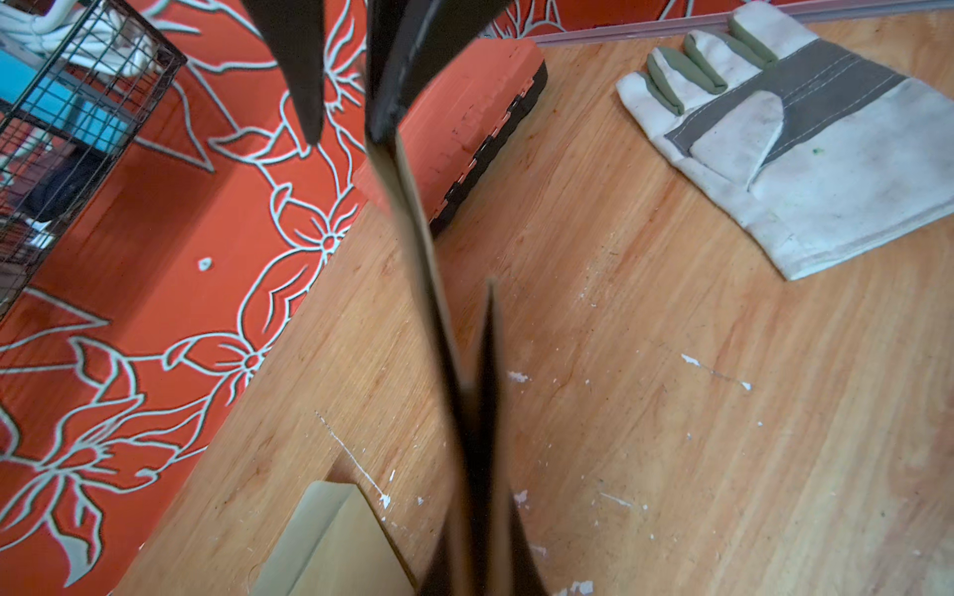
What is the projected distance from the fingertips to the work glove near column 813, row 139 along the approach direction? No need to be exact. 7 inches
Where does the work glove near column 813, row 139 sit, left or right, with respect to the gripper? right
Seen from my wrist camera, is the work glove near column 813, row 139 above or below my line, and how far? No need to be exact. up 3 inches
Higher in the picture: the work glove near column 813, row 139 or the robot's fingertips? the work glove near column 813, row 139
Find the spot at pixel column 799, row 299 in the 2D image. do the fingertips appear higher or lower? lower
